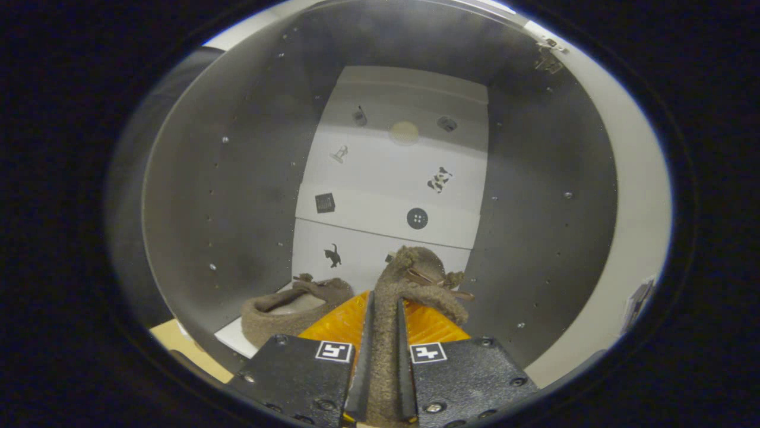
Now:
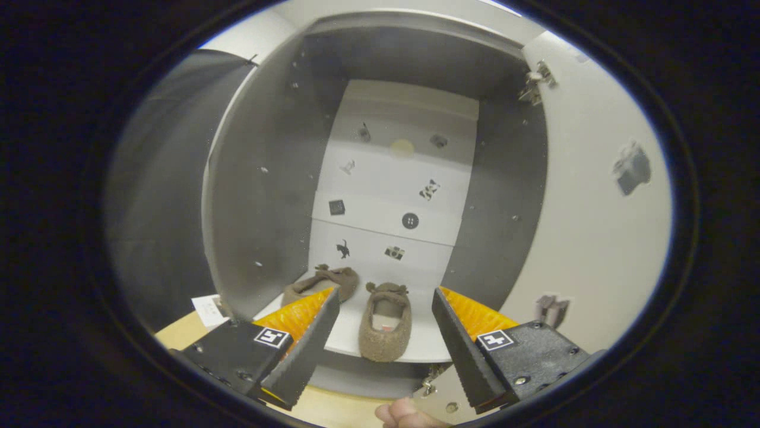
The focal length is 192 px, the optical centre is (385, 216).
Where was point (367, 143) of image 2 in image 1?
[362, 127]
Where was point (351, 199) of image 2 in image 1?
[342, 192]
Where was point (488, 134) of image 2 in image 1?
[504, 114]
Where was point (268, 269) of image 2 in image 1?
[235, 277]
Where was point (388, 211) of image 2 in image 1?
[389, 207]
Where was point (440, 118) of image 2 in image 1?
[446, 101]
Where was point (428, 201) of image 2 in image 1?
[439, 194]
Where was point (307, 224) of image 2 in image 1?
[289, 224]
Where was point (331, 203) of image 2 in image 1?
[318, 198]
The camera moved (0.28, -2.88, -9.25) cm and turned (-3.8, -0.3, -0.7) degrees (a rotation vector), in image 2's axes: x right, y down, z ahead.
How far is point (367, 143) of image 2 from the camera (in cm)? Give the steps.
Match in image 1: (362, 127)
Lens distortion: too large to triangulate
Depth by eye ≈ 41.9 cm
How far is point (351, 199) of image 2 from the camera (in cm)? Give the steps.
Match in image 1: (342, 192)
Lens distortion: small
With the camera's turn undone = (342, 192) rotated by (3.8, 0.3, 0.7) degrees = (343, 178)
Parallax in y = 178 - 199 = -21 px
Pixels from centre = 178 - 216 = -38 px
Depth = (focal length · move down - pixels from centre · move ahead) / parallax = (192 · (-2.88) - (-38) · (-9.25)) / (-21) = (-552.96 - 351.5) / (-21) = -904.46 / (-21) = 43.1 cm
